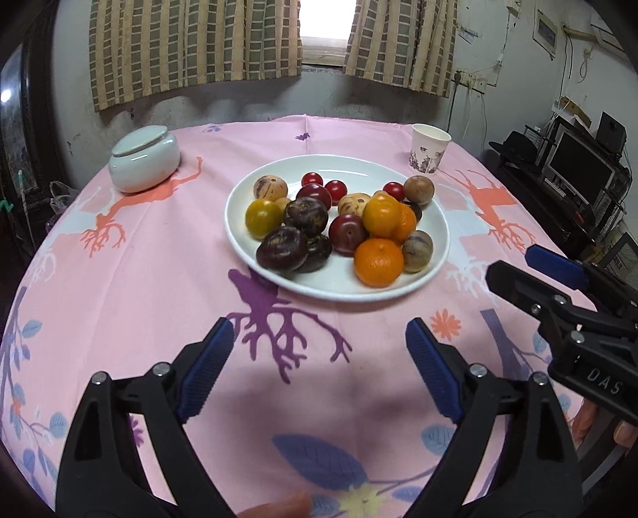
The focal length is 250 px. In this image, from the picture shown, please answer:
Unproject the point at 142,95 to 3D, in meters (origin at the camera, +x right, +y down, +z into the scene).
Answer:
(-0.704, -0.631, 0.631)

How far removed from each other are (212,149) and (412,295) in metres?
0.412

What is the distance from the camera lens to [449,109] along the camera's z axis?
914 mm

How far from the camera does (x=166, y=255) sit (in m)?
0.233

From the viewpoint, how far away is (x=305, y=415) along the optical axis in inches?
5.84

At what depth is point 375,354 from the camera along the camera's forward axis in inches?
7.27

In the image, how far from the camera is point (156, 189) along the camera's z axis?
32.5cm

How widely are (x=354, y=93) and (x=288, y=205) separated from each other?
3.009 feet

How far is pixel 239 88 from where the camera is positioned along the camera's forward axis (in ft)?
2.577

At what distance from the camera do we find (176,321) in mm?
185

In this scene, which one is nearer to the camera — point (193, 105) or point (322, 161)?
point (322, 161)

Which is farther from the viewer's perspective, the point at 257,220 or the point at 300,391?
the point at 257,220

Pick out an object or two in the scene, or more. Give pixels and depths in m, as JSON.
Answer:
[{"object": "lidded jar", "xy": [144, 157], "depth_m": 0.290}, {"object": "pink tablecloth", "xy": [160, 279], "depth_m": 0.212}, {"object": "white plate", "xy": [435, 224], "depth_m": 0.272}]

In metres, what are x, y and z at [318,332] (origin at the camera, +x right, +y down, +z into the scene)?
(-0.001, 0.065, 0.194)

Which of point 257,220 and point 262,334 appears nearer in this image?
point 262,334

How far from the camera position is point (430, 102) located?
0.899m

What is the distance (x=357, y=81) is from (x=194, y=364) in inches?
42.78

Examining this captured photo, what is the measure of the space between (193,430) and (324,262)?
0.193 metres
